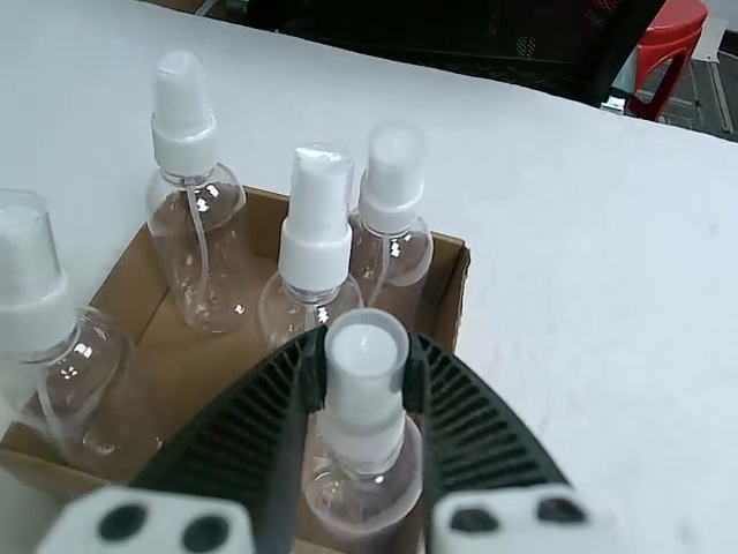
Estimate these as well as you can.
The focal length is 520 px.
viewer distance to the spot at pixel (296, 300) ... 19 centimetres
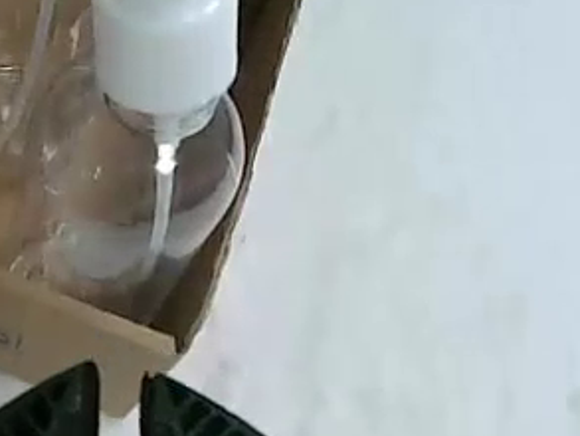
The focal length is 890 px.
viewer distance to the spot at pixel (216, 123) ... 18 centimetres
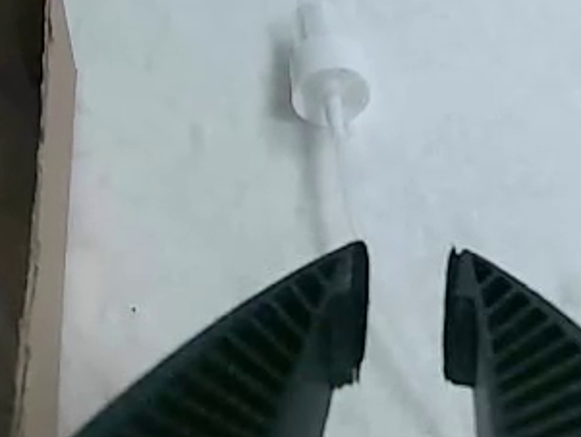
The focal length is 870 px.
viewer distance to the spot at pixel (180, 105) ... 29 centimetres
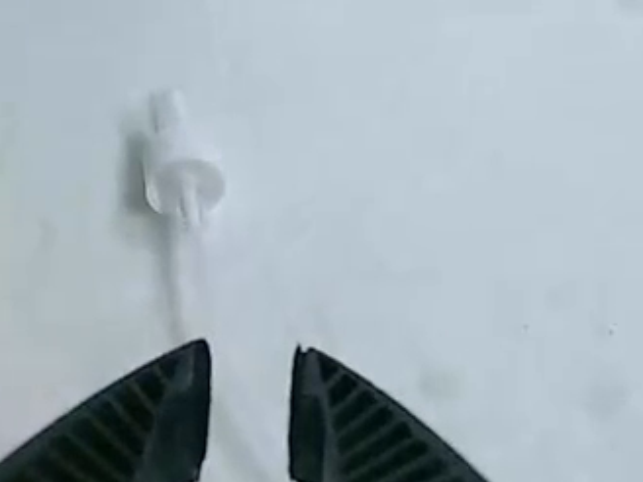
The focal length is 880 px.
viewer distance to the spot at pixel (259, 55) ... 34 centimetres
